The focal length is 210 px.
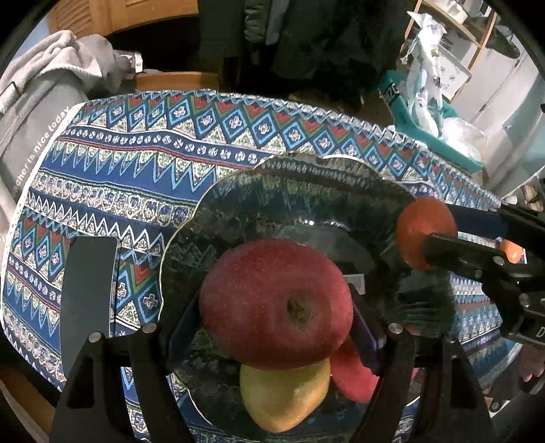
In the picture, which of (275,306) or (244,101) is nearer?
(275,306)

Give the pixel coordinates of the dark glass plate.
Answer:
[238, 204]

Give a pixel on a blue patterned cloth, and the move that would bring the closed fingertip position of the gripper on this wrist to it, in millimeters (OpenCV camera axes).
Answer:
(136, 164), offset (-148, -107, 57)

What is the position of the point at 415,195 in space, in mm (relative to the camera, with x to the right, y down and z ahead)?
(176, -42, 209)

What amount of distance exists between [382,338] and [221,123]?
24.5cm

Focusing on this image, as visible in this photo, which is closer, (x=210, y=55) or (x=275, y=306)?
(x=275, y=306)

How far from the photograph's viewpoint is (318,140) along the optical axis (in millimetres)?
229

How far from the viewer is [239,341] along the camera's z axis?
0.069m

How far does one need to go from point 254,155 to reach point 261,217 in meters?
0.072

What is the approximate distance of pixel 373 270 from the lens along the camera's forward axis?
186mm

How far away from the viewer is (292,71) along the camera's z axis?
1.120ft

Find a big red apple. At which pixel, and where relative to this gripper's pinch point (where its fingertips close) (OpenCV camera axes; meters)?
[276,303], offset (0.002, -0.008, -0.058)

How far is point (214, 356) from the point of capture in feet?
0.480

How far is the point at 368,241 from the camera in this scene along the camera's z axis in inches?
7.71

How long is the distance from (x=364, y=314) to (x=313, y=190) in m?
0.152

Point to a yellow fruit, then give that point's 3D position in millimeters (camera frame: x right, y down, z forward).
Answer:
(284, 399), at (8, 101, 94)

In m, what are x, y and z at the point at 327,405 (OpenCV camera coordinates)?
(0.050, 0.156, 0.132)

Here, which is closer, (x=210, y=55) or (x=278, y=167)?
(x=278, y=167)

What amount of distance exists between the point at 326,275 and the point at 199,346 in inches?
5.20

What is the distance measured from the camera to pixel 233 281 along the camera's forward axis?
0.253 feet

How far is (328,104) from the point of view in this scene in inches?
23.86
